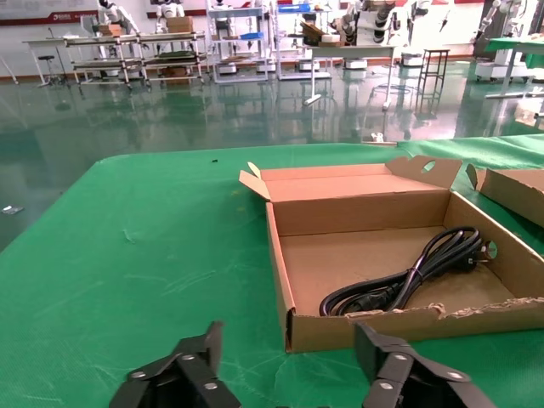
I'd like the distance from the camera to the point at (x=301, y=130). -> Roughly 303 cm from the viewpoint.
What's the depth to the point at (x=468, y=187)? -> 56 cm or so.
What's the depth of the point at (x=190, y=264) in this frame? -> It's about 41 cm away.
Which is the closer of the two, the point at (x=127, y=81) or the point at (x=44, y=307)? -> The point at (x=44, y=307) sits closer.
